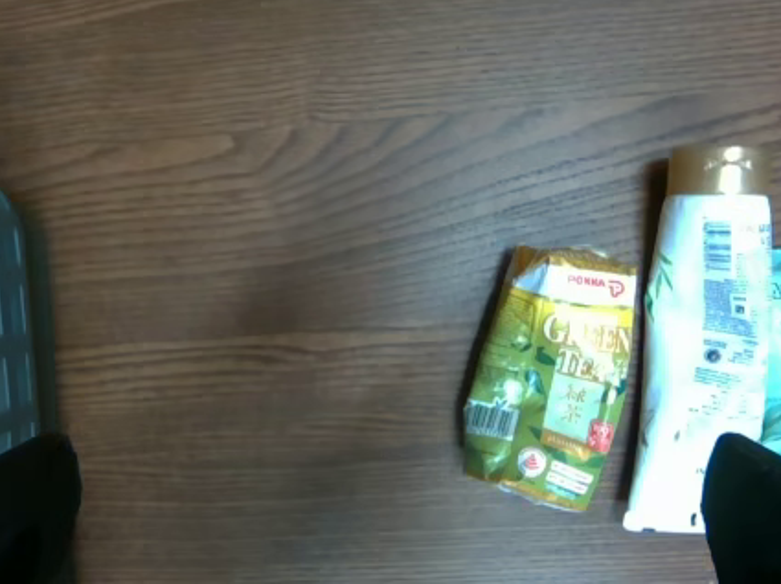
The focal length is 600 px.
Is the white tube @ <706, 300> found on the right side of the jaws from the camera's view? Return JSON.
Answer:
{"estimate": true}
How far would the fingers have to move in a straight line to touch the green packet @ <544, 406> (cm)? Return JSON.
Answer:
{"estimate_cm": 23.6}
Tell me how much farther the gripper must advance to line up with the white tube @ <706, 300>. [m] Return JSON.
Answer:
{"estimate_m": 0.197}
